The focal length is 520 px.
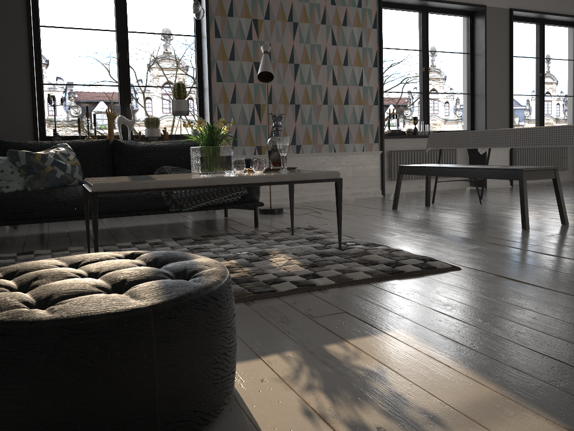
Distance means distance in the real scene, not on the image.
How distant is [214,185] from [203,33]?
3519 millimetres

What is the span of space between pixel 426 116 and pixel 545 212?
9.30 ft

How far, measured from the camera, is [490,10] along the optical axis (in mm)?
7313

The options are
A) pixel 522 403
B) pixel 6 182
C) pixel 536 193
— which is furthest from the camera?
pixel 536 193

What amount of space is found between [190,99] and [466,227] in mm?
34353

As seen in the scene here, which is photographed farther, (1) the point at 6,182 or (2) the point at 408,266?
(1) the point at 6,182

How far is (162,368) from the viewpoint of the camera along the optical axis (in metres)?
1.09

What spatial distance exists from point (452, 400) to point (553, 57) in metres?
58.2

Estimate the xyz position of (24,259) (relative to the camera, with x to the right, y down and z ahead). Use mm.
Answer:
(-1628, 271, 3214)

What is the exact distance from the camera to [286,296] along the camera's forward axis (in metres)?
2.32

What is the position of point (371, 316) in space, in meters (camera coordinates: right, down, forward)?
(0.33, 0.39, 2.03)

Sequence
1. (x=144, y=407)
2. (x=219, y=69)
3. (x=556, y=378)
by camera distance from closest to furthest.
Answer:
(x=144, y=407)
(x=556, y=378)
(x=219, y=69)

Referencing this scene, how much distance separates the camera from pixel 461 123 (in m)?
46.8

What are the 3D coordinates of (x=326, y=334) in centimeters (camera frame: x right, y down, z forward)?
(14, 42, 184)

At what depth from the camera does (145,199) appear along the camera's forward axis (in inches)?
154

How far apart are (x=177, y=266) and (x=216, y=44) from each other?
482 cm

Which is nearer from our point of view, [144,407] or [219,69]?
[144,407]

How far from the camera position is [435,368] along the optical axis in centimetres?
155

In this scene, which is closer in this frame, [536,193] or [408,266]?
[408,266]

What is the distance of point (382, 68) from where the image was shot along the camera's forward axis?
21.7ft

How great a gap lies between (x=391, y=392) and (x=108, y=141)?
3.64 m

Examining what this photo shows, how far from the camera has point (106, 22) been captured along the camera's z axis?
33533 millimetres

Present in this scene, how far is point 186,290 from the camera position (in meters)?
1.18
